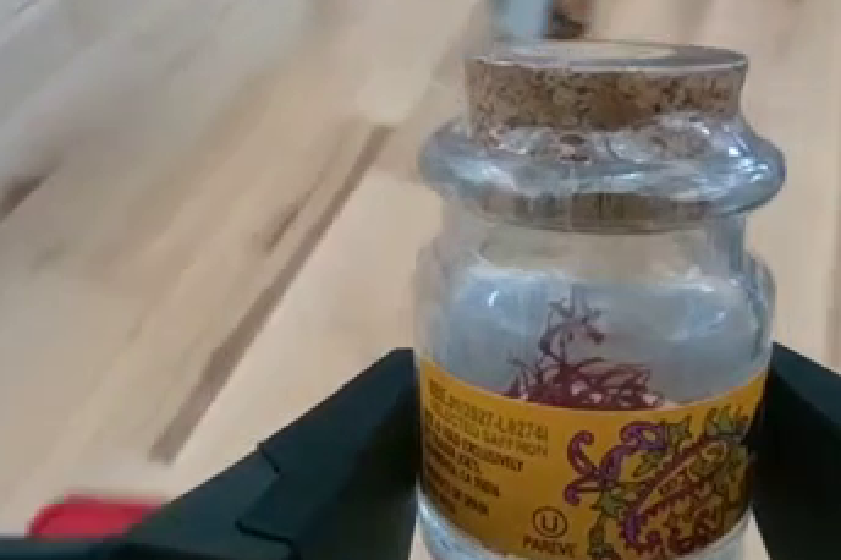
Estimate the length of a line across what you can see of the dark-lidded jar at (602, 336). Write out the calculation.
True size ≈ 3.7 cm
Endpoints: (417, 330), (771, 343)
Apparent size = √((771 − 417)² + (343 − 330)²) = 354 px
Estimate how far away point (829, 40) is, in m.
0.495
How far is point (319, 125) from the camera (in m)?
0.401
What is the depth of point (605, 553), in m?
0.081
